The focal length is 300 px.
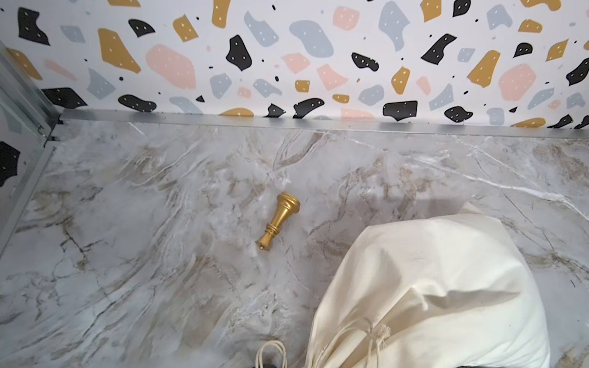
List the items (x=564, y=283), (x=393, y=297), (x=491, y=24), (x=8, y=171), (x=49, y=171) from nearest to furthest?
1. (x=393, y=297)
2. (x=564, y=283)
3. (x=491, y=24)
4. (x=49, y=171)
5. (x=8, y=171)

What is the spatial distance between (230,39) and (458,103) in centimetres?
34.4

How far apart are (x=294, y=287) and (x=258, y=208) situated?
0.11m

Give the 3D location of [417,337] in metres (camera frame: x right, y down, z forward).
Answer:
(0.090, 0.106, 0.202)

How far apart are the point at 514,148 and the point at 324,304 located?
0.39m

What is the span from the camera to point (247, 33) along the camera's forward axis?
0.41 metres

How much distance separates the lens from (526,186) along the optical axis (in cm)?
39.6

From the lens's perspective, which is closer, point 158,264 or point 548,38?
point 158,264

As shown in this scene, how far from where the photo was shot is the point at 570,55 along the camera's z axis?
401mm

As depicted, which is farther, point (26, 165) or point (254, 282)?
point (26, 165)

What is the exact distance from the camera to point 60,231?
37.9cm

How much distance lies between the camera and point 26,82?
0.47 metres

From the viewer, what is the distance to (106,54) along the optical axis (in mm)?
434

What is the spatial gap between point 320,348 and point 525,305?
0.592 feet

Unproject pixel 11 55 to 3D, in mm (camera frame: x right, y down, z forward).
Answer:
(-333, -140, 442)

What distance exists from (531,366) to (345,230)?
22.9 cm

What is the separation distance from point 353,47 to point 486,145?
9.66 inches

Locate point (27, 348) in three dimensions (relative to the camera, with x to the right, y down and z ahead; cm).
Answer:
(-24.6, 14.6, 30.9)

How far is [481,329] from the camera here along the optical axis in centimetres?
20.6

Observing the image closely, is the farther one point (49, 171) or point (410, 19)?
point (49, 171)

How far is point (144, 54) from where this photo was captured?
43.1cm

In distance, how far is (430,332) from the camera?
0.20m

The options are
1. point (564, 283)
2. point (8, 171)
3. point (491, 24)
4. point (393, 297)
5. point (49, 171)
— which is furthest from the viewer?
point (8, 171)
